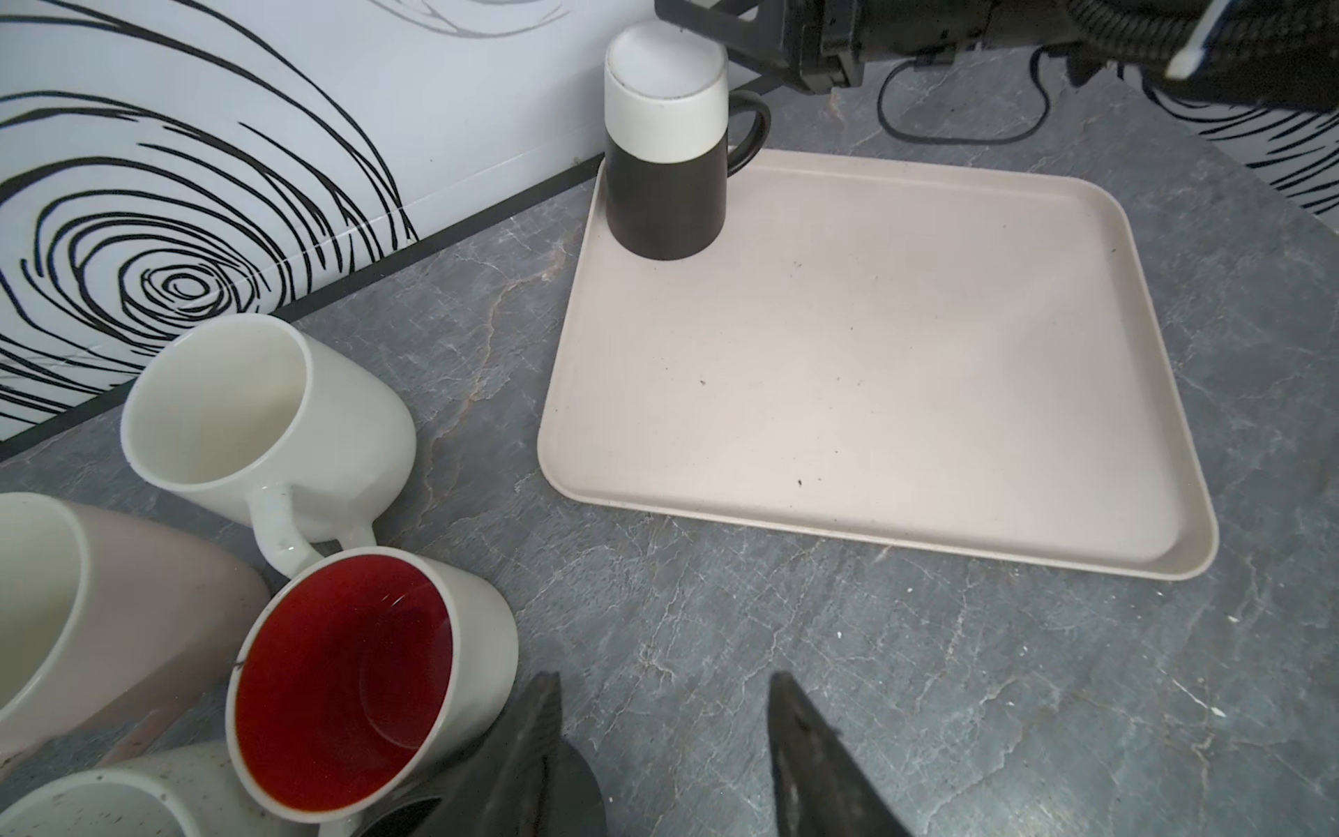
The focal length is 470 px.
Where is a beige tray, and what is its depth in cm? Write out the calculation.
Pixel: (895, 370)
Endpoints: (568, 307), (1174, 386)
Size in pixels = √((1174 - 568)² + (386 - 307)²) = 611 px
Real size ≈ 38.4 cm
Depth = focal length · real size / size in pixels = 470 · 38.4 / 611 = 29.5 cm
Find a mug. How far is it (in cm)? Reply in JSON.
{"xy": [671, 102], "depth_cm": 24.6}
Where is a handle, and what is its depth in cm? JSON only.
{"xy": [760, 129], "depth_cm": 32.8}
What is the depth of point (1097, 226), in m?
0.342
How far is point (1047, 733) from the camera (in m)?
0.234
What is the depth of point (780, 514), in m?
0.270
